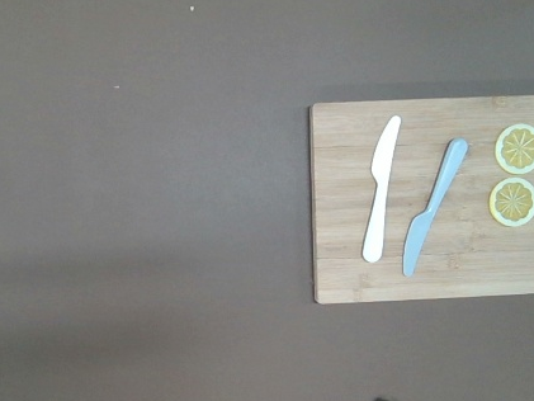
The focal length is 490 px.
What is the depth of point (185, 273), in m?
0.599
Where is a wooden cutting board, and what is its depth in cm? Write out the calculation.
Position in the image: (475, 255)
Edges: (446, 99), (454, 296)
Apparent size = sqrt((454 - 446)**2 + (296 - 99)**2) = 197 px
Real size ~ 23.6 cm
Distance = focal length * real size / apparent size = 490 * 23.6 / 197 = 58.7 cm
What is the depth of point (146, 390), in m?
0.608
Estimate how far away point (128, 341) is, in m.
0.604
